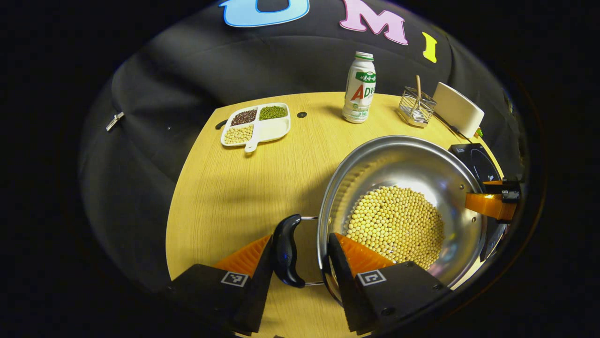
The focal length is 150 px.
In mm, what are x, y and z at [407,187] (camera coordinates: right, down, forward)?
(192, 32, 216)

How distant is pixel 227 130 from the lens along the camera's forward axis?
1.084 feet

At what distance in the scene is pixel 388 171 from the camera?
0.213 metres

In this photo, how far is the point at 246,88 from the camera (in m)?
0.457

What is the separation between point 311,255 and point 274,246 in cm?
8.9

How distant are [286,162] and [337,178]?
0.138 metres

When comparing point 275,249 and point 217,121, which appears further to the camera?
point 217,121

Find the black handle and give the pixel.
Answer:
[287, 251]

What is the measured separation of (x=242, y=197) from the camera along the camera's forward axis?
0.771ft

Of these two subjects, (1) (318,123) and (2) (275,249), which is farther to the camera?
(1) (318,123)

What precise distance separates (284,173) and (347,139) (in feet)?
0.525

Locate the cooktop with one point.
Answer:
[473, 159]

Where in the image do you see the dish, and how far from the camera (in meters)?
[257, 125], 0.328 meters

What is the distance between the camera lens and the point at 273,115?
0.354 m

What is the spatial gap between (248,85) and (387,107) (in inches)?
19.69

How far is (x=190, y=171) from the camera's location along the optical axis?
0.278 meters

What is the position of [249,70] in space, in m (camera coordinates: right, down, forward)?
(-0.178, -0.408, 0.400)

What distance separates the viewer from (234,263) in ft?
0.282

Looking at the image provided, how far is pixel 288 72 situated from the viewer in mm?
446
